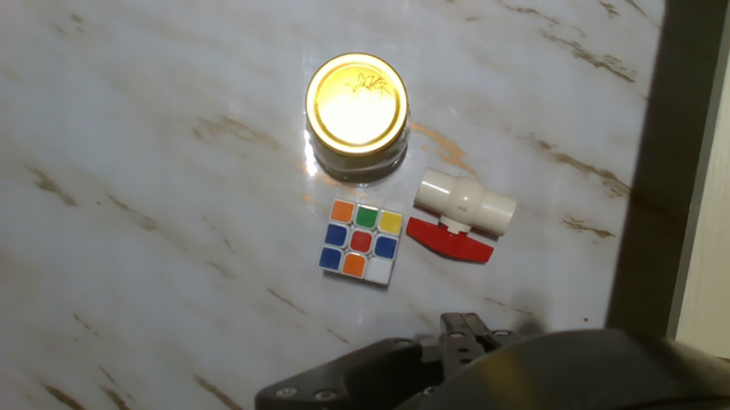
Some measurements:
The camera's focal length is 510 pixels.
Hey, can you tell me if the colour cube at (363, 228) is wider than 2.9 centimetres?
Yes
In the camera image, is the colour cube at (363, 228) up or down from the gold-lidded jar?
Down
